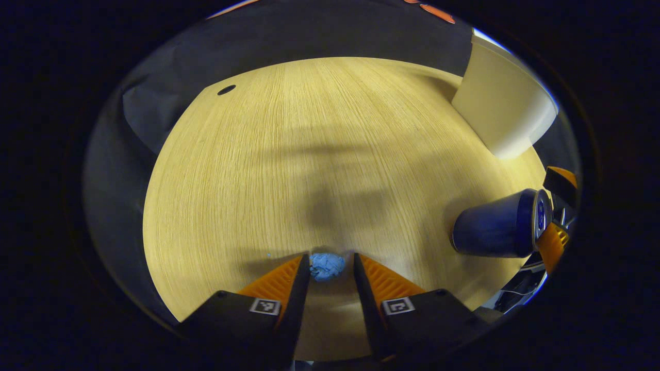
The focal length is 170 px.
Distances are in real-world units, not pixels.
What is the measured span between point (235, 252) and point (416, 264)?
0.211 m

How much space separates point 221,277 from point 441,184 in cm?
32.1

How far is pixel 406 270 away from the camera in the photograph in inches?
5.87

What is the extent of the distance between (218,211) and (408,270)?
24.5cm

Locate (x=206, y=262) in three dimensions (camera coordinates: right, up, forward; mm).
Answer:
(-161, -109, 150)

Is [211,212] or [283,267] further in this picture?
[211,212]

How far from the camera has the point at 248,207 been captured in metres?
0.181

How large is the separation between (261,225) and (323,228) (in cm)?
7.0

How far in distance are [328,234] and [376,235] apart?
0.168 ft

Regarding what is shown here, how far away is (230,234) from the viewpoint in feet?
0.548

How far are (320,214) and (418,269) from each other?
13.7 cm

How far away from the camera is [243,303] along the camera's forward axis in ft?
0.205

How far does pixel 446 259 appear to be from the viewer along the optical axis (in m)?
0.150

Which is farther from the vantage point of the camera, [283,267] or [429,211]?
[429,211]

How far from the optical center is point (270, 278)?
102 millimetres

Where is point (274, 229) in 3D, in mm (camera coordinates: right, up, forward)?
(-61, -51, 171)

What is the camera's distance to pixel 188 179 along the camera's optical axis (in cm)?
20.1

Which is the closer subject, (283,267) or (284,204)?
(283,267)

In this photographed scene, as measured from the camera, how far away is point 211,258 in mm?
153

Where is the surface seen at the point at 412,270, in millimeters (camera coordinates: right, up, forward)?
(93, -105, 148)

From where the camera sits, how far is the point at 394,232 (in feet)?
0.550
